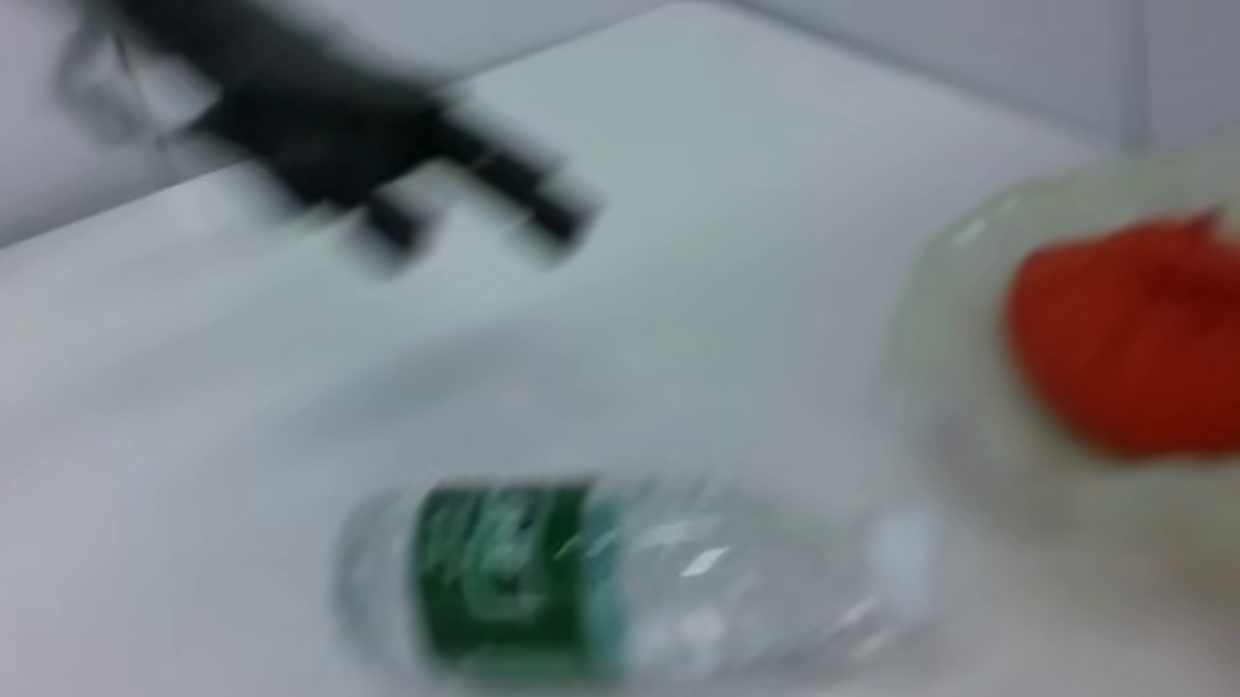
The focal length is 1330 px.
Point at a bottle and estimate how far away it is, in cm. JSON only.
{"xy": [669, 581], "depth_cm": 38.7}
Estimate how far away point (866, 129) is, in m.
0.72
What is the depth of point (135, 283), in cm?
75.0
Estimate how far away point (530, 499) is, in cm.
40.6
